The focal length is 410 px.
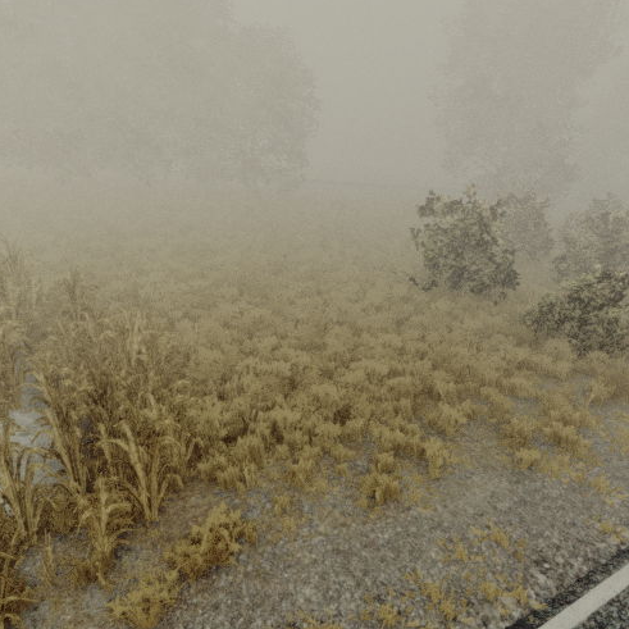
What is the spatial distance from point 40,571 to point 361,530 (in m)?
3.74

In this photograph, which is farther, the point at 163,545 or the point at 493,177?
the point at 493,177

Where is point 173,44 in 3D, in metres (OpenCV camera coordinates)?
(-8.44, -16.25, 24.75)

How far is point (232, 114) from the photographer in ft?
107

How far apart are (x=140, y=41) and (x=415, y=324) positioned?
2746 centimetres

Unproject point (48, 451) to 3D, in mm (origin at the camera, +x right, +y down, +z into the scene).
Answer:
(-2929, 1509, 4587)

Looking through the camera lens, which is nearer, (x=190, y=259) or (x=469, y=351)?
(x=469, y=351)

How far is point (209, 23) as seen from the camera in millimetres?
28598

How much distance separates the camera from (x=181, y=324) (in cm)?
1021

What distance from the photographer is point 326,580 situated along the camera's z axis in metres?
4.74

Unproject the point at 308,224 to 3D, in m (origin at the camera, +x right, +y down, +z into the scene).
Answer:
(-0.35, -5.23, 23.88)

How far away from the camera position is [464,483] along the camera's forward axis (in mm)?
6323

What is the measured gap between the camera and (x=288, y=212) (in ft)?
88.6

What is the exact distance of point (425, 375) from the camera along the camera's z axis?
29.6 ft

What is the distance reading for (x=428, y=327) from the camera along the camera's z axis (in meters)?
11.7

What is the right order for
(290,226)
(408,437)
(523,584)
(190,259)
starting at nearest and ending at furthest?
1. (523,584)
2. (408,437)
3. (190,259)
4. (290,226)

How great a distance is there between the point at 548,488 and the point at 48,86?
3032 centimetres

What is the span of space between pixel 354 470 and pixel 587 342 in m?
8.76

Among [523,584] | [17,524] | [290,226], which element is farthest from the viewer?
[290,226]

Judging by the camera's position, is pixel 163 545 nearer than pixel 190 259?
Yes

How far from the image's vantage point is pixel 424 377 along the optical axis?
29.5 feet
